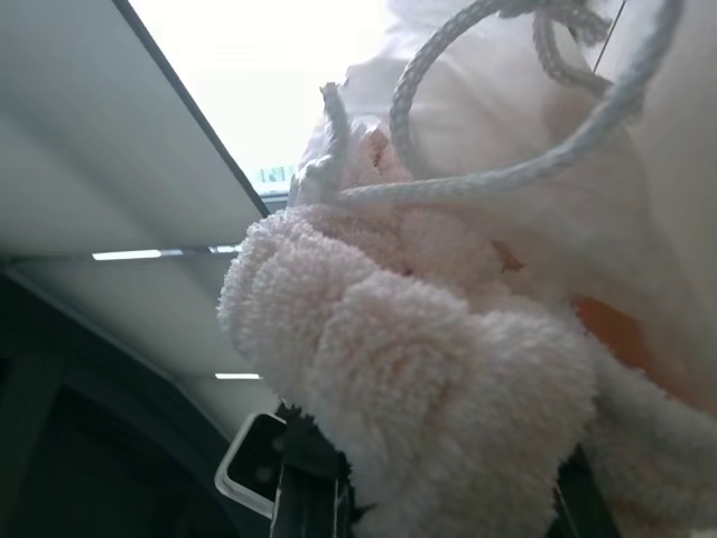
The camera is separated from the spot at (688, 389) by eight centimetres.
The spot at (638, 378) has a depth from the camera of seven centimetres.
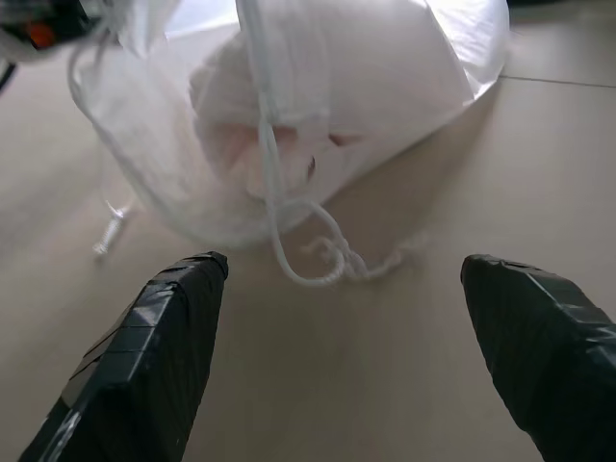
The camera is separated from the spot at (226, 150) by eighteen centimetres.
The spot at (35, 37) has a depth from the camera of seventeen centimetres.
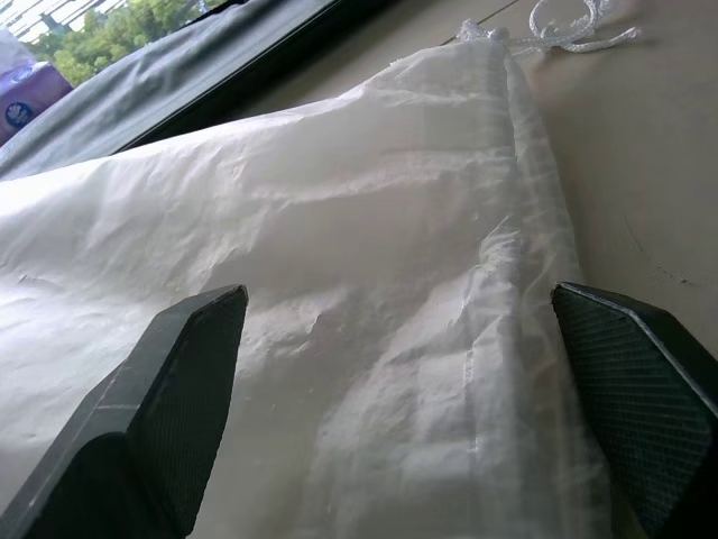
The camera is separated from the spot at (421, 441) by eight centimetres.
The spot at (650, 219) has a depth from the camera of twelve centimetres.
